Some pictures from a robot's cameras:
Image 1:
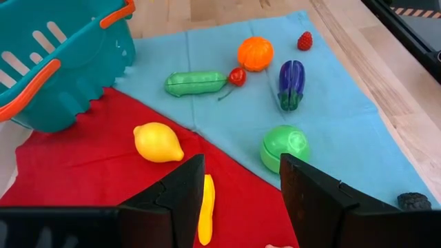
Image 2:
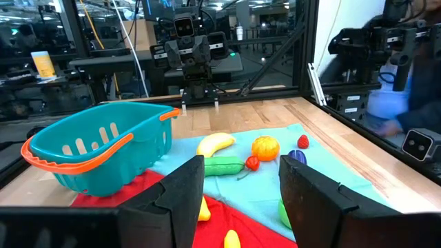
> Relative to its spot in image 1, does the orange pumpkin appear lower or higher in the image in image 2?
Lower
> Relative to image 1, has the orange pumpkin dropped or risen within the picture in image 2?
Dropped
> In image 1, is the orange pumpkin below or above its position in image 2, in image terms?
Above
